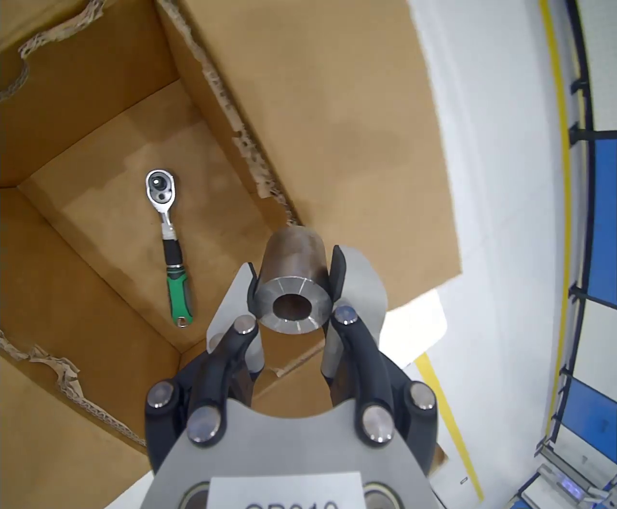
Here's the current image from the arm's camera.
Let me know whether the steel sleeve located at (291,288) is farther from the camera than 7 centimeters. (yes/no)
Yes.
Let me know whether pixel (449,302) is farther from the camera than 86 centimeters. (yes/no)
Yes.
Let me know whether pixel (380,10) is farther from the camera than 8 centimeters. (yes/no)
Yes.
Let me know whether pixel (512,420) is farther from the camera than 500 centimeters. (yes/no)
No.
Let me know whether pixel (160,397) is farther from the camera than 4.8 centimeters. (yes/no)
Yes.
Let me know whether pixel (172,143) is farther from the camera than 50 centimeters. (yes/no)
No.
